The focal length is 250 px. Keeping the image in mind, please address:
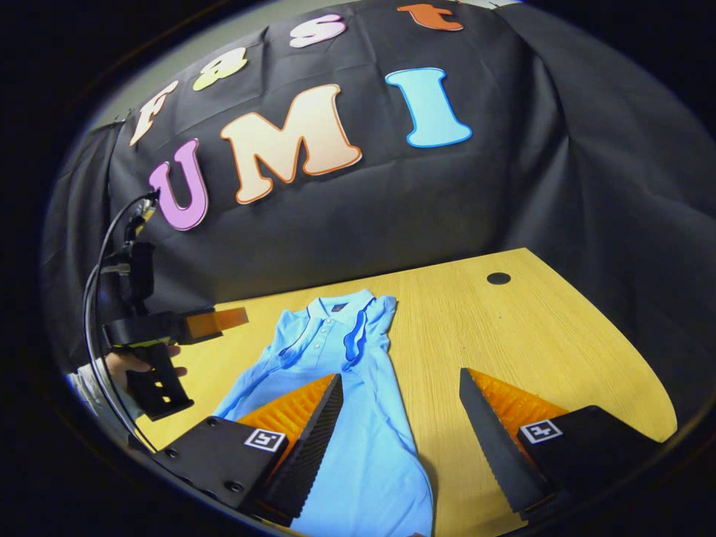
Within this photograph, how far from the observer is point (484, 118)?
1.406ft

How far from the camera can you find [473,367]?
0.279m

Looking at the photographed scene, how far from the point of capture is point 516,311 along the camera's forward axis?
1.144 ft

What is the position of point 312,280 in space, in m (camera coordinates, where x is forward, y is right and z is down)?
(0.680, -0.133, 0.037)

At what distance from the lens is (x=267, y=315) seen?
1.959 feet

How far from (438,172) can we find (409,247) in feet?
0.767

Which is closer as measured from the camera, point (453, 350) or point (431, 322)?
point (453, 350)

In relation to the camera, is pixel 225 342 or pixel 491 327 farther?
pixel 225 342

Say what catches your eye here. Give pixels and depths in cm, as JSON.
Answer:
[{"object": "table", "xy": [532, 335], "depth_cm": 28.4}, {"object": "shirt", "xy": [345, 358], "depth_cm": 35.6}]

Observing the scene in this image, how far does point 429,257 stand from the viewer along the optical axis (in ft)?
2.022

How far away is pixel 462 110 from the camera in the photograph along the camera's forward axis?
43.0 cm

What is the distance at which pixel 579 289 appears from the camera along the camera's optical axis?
568 millimetres

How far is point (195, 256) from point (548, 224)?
3.644 feet

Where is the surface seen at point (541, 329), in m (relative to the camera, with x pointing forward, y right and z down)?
(0.287, 0.290, 0.112)

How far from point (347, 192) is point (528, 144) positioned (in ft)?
1.720

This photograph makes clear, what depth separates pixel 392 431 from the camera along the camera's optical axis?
0.219 meters

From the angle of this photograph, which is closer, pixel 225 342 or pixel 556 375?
pixel 556 375

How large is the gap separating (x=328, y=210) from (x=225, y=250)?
1.186 ft
